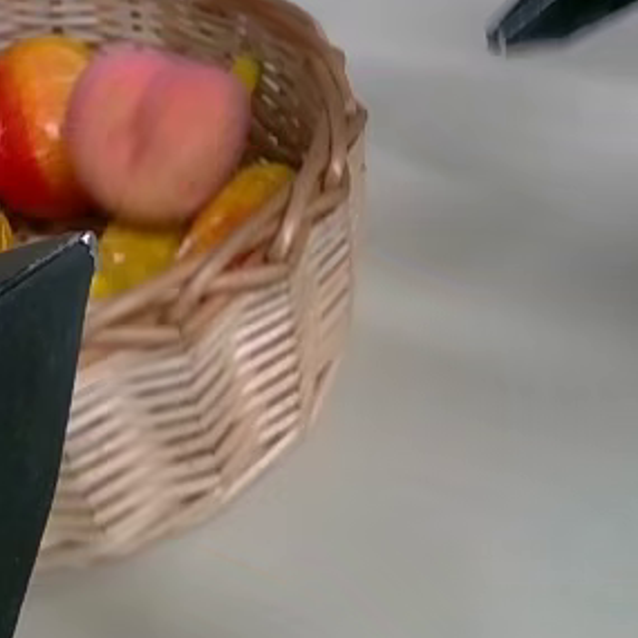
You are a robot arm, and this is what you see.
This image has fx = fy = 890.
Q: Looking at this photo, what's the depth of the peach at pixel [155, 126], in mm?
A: around 282 mm
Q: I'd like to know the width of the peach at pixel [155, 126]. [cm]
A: around 5.9 cm
